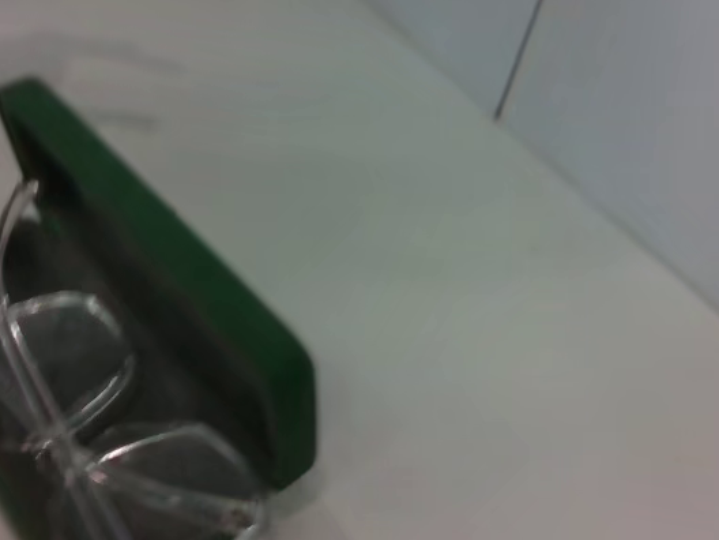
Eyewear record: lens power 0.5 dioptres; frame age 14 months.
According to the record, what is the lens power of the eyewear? 0.5 dioptres
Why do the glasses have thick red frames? They don't; the frames are clear.
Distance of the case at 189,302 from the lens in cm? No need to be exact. About 23 cm
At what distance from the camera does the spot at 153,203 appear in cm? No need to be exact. About 26 cm
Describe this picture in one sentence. A blurry close-up shows clear-framed glasses in an open green case with a dark lining, resting on a pale surface.
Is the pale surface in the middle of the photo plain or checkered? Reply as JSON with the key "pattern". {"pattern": "plain"}
